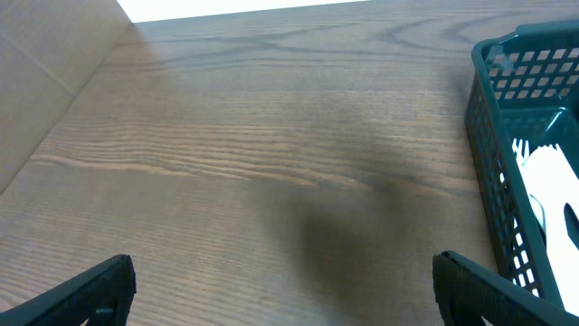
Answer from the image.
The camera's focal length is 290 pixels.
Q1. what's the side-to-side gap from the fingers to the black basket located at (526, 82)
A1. About 0.237m to the right, I think.

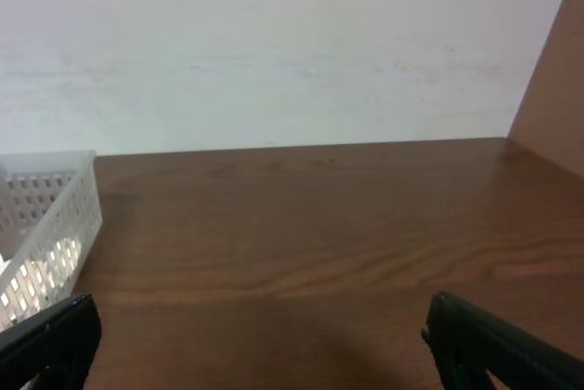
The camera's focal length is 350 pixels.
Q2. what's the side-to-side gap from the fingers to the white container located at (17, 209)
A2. About 0.287m to the left, I think.

